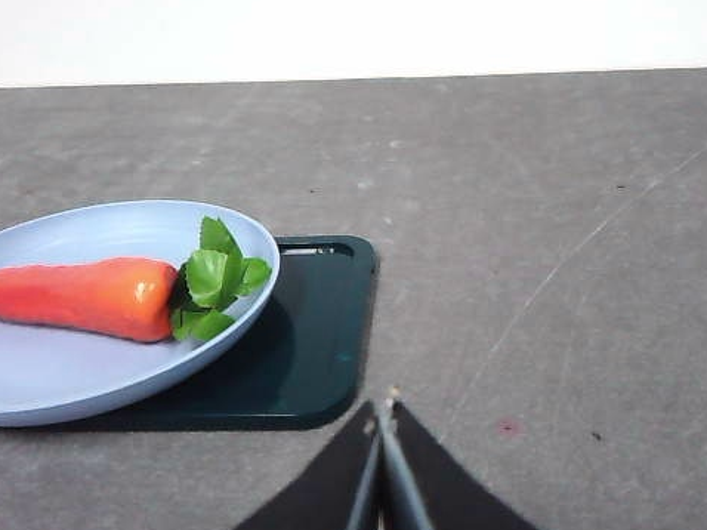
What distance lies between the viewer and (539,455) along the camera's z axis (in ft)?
0.906

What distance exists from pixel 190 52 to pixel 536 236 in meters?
0.503

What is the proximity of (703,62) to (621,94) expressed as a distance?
0.129m

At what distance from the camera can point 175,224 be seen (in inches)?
16.91

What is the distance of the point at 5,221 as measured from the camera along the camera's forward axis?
505 mm

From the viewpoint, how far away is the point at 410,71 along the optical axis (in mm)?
750

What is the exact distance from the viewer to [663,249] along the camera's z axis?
0.404 metres

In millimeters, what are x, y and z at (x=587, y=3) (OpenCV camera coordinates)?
(242, -269, 693)

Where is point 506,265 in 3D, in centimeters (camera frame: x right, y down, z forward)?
(9.3, 0.0, 40.2)

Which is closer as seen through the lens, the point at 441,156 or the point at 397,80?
the point at 441,156

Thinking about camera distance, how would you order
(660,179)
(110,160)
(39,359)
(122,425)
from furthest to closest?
(110,160), (660,179), (39,359), (122,425)

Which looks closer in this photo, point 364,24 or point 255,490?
point 255,490

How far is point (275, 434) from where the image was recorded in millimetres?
302

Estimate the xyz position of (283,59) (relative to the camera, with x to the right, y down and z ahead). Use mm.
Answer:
(-78, -229, 761)

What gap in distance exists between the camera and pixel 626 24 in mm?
697

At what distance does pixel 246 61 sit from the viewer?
0.767 metres

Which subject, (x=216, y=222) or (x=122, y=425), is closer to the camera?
(x=122, y=425)

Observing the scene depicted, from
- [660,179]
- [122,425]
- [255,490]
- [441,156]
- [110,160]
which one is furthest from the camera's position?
[110,160]

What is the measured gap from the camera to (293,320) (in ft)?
1.202

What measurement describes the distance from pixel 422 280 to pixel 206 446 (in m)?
0.162

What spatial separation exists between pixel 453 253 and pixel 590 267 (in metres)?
0.083

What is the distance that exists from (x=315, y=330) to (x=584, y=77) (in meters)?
0.497

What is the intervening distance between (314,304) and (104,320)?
10.9 cm
